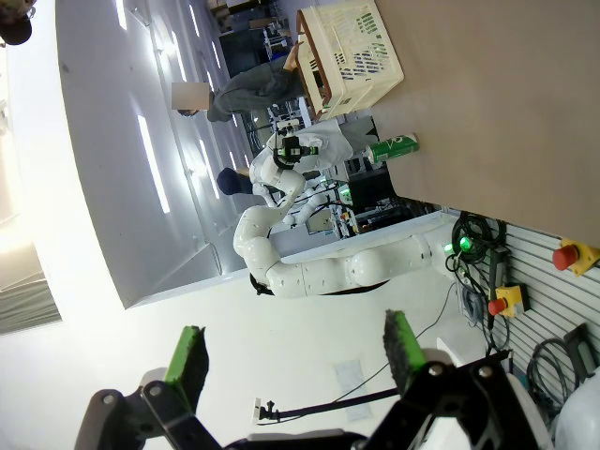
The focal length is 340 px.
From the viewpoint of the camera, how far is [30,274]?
7.384 ft

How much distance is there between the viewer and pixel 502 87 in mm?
418

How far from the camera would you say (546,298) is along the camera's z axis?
0.625 metres

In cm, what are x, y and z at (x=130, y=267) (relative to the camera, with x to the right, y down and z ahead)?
(-137.4, 28.8, 248.9)

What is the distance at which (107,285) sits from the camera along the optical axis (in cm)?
210.2

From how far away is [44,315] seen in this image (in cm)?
223.8

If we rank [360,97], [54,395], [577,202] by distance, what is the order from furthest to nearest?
[54,395], [360,97], [577,202]

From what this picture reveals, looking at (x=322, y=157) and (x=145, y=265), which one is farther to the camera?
(x=145, y=265)

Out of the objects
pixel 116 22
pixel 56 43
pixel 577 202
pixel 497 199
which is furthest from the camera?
pixel 116 22

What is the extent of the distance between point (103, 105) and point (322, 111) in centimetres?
254.8

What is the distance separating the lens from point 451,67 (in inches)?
21.32

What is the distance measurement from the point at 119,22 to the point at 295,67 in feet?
9.053

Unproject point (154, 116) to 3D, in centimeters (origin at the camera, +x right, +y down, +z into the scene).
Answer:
(-176.7, -139.4, 365.6)

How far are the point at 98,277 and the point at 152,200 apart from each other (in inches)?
50.32

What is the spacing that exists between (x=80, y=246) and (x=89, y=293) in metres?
0.356

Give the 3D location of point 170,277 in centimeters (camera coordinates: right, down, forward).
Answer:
(-129.0, 44.5, 315.4)

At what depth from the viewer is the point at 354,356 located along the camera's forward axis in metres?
2.006

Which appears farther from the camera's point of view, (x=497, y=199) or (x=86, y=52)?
(x=86, y=52)

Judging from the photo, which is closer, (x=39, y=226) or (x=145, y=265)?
(x=39, y=226)

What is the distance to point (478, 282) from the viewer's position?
0.920 meters

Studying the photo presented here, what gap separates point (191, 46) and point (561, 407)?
21.556 ft

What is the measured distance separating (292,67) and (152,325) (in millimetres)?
1882

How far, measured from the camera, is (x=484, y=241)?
2.744ft
